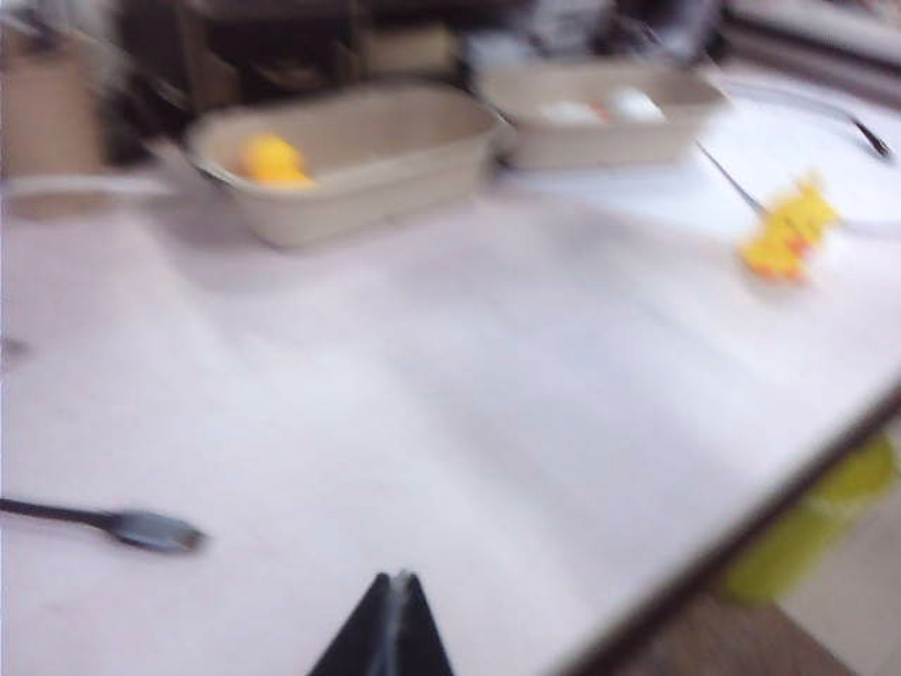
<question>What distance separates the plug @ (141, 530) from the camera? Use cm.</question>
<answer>21.9cm</answer>
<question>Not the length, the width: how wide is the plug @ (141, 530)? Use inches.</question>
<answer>0.5in</answer>
